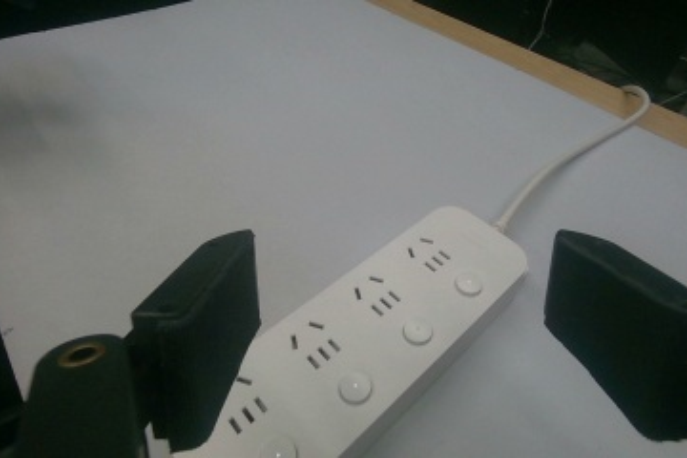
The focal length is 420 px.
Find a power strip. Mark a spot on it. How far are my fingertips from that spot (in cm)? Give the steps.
Where the fingertips would meet: at (389, 252), depth ≈ 11.2 cm
Power strip: at (344, 363), depth ≈ 19.6 cm
Ahead = object depth - fingertip depth = 19.6 - 11.2 = 8.4 cm
Right of the fingertips ≈ -1.4 cm
Down from the fingertips ≈ 5.7 cm
Straight-line distance = √(ahead² + right² + down²) = √(8.4² + (-1.4)² + 5.7²) = 10.2 cm
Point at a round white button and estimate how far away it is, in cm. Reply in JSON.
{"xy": [355, 386], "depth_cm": 18.8}
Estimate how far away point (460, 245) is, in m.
0.248
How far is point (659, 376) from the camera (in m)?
0.069
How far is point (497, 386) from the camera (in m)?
0.223
